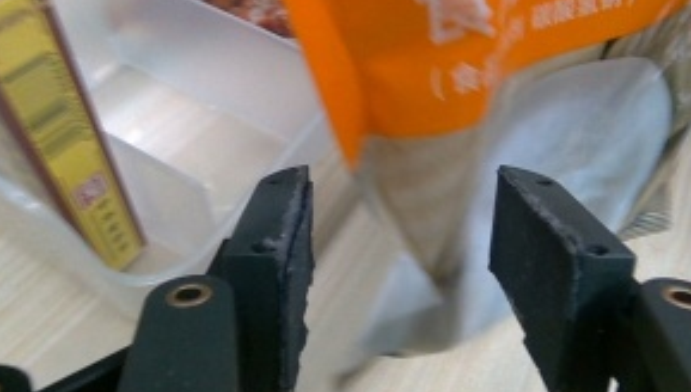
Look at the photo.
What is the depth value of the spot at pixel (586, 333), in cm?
7.4 cm

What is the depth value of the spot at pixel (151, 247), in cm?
21.8 cm

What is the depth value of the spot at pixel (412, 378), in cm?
20.0 cm

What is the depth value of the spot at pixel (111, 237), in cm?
19.0 cm

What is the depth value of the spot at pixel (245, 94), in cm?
25.1 cm

